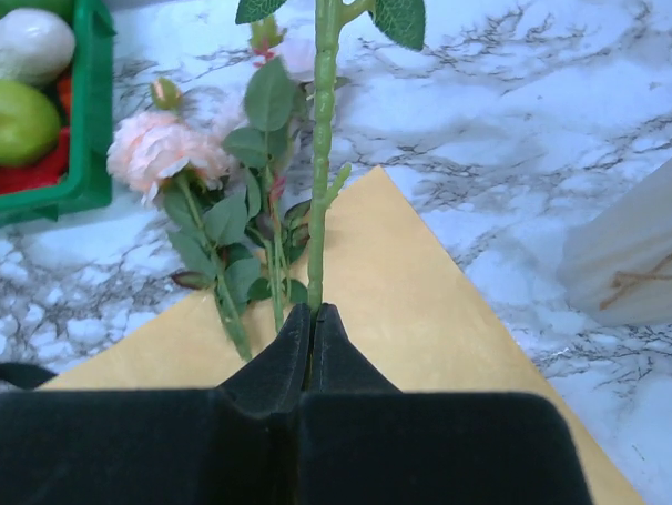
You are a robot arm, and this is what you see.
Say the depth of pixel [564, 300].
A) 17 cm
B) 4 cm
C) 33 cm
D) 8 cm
C)
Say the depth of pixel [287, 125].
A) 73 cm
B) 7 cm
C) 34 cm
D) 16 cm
C)
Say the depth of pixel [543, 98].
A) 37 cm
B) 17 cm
A)
